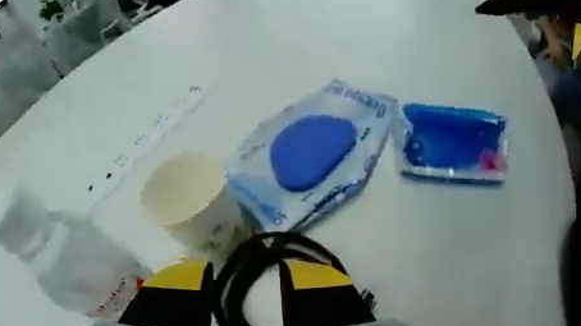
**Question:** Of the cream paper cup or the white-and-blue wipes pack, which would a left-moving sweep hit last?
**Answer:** the cream paper cup

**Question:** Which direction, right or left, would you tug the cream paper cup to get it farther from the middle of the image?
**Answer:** left

